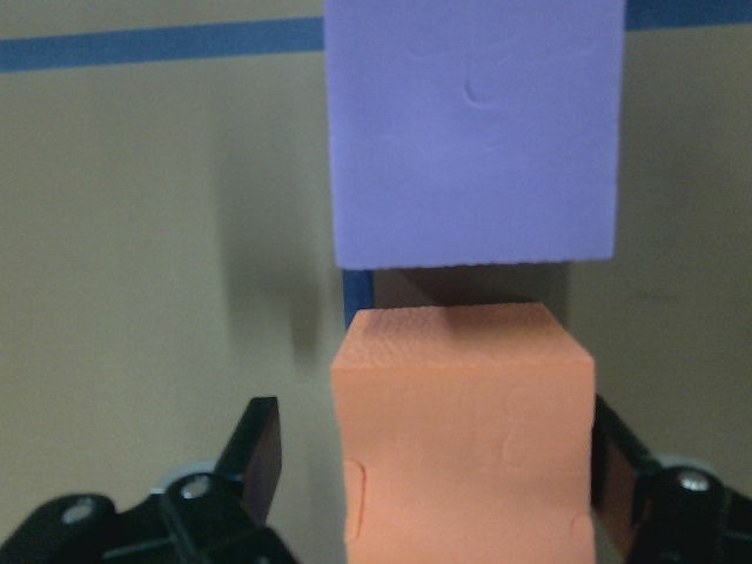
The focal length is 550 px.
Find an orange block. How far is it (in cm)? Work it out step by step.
Pixel: (465, 405)
Edge pixels: (342, 434), (590, 434)
Size in the image = 590 - 342 = 248 px
True size: about 5.7 cm
Distance = focal length * true size / size in the image = 550 * 5.7 / 248 = 12.6 cm
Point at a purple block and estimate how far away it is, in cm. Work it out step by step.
Pixel: (474, 108)
Edge pixels: (330, 134), (617, 134)
Size in the image = 617 - 330 = 287 px
True size: about 5.8 cm
Distance = focal length * true size / size in the image = 550 * 5.8 / 287 = 11.1 cm
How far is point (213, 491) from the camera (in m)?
0.10
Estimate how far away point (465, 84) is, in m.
0.11
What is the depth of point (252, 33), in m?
0.17
